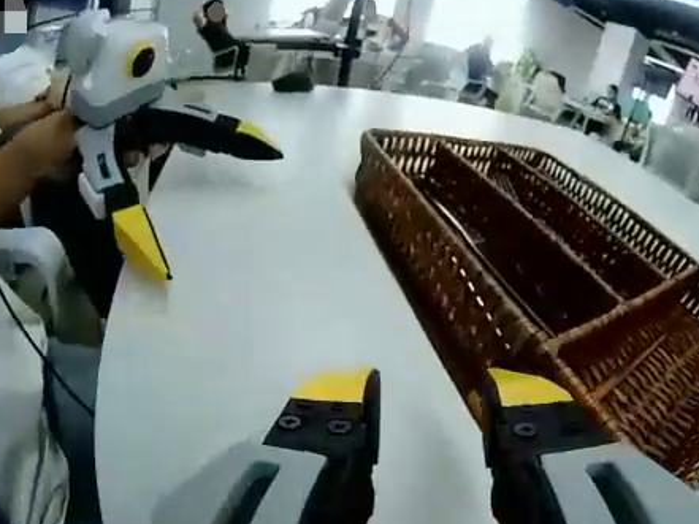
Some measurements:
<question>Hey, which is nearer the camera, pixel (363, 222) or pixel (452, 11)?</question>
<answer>Closer: pixel (363, 222)</answer>
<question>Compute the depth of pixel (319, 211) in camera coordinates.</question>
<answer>The depth is 27 cm.</answer>
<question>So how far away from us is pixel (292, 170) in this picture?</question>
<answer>I'd say 32 cm.</answer>
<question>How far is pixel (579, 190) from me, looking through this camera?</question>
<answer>32 cm or so.</answer>
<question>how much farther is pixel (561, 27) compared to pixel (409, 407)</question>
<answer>It's 325 cm deeper.</answer>
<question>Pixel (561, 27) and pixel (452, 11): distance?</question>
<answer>They're about 193 cm apart.</answer>
